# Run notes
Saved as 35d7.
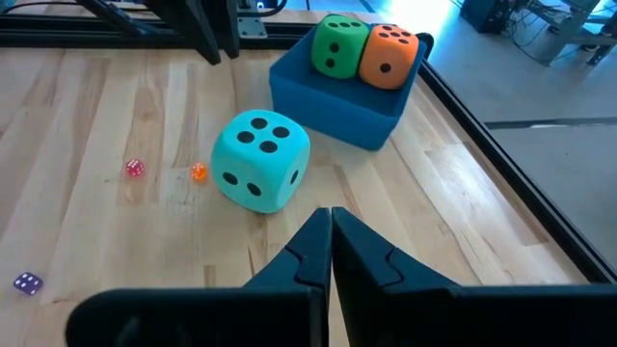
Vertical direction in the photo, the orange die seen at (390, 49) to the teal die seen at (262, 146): down.
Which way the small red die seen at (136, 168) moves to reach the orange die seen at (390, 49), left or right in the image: right.
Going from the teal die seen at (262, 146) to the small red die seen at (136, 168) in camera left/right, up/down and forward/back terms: 0.151 meters to the left, 0.021 meters down and 0.052 meters forward.
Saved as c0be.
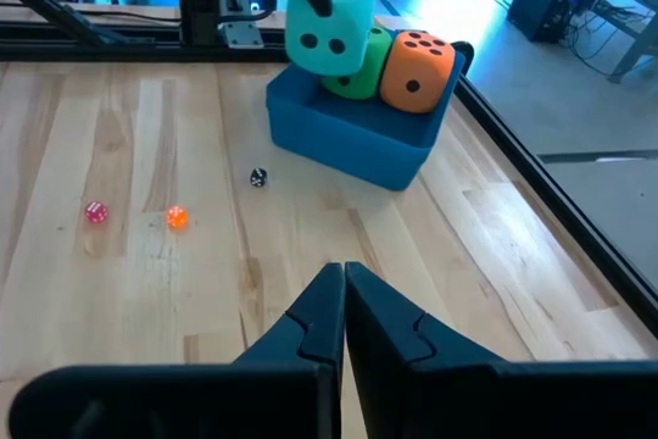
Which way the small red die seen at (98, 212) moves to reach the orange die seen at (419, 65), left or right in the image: right.
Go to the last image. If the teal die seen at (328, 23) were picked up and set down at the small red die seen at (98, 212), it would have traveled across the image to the left.
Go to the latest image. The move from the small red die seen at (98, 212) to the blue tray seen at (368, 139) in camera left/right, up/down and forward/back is 0.247 meters to the right, 0.073 meters up and 0.039 meters forward.
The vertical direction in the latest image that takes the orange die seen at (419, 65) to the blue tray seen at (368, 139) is down.
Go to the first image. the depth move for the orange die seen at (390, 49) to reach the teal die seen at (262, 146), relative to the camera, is closer
